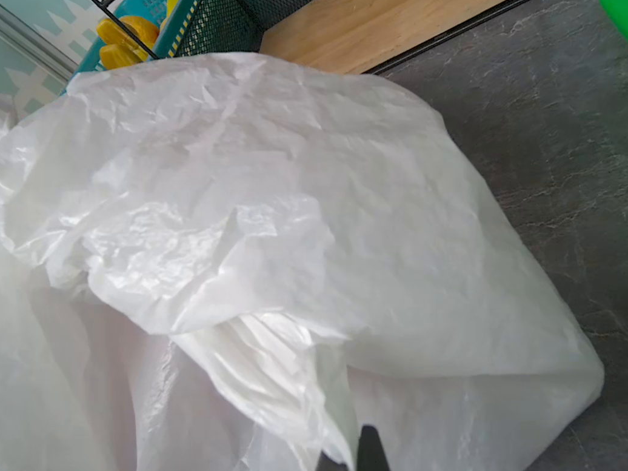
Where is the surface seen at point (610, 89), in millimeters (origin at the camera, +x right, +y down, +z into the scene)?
(165, -76, 207)

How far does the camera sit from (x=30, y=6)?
75.6 centimetres

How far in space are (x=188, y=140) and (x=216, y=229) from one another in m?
0.036

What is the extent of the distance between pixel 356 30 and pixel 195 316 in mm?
338

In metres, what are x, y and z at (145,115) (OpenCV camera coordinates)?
(-0.057, -0.039, 0.147)

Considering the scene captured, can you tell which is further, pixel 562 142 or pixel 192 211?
pixel 562 142

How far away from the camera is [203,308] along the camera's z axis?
0.362ft

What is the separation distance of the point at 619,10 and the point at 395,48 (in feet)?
0.737

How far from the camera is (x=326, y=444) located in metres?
0.085

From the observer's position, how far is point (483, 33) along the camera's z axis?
0.947 feet

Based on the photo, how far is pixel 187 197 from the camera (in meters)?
0.120

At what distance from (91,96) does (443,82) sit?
0.230 m

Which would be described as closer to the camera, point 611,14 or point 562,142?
point 611,14

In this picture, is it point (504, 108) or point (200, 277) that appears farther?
point (504, 108)

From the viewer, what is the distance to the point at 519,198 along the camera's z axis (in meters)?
0.215

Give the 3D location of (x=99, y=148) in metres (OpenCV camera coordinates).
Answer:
(-0.070, -0.027, 0.142)

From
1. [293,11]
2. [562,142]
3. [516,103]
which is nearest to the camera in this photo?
[562,142]

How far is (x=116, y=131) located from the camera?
14.5cm

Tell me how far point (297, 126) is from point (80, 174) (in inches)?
2.82

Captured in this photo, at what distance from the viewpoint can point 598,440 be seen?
0.150 metres

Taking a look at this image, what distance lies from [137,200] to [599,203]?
202 millimetres

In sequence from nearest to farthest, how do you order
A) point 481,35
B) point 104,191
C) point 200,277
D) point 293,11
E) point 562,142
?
point 200,277 → point 104,191 → point 562,142 → point 481,35 → point 293,11

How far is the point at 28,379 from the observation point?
5.93 inches
